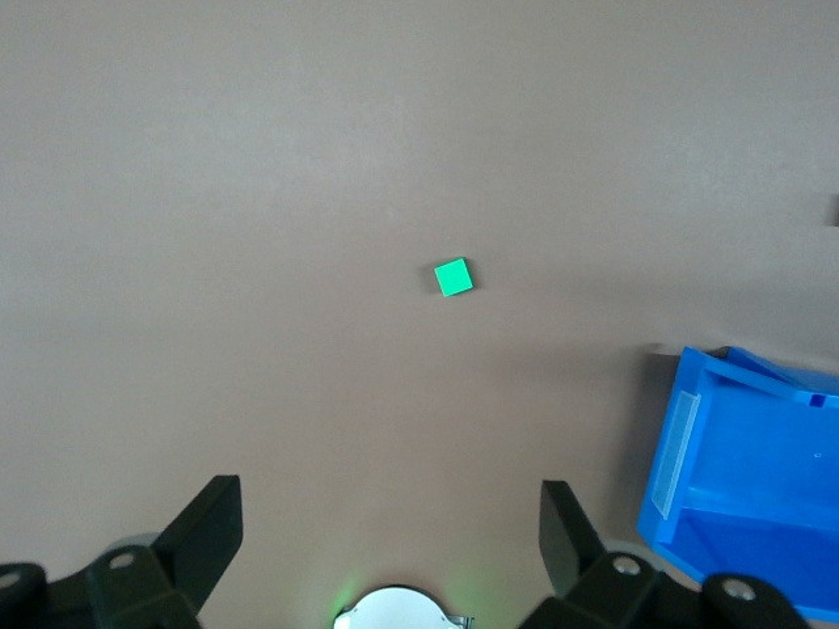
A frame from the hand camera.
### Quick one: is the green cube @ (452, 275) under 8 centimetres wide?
yes

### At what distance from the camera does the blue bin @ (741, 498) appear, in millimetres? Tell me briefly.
The blue bin @ (741, 498) has a depth from the camera of 646 millimetres.

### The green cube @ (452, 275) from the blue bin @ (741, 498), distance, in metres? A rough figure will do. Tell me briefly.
Taking depth into account, the green cube @ (452, 275) and the blue bin @ (741, 498) are 0.47 metres apart.

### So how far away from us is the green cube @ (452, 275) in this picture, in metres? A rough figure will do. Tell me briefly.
The distance from the camera to the green cube @ (452, 275) is 0.59 metres.

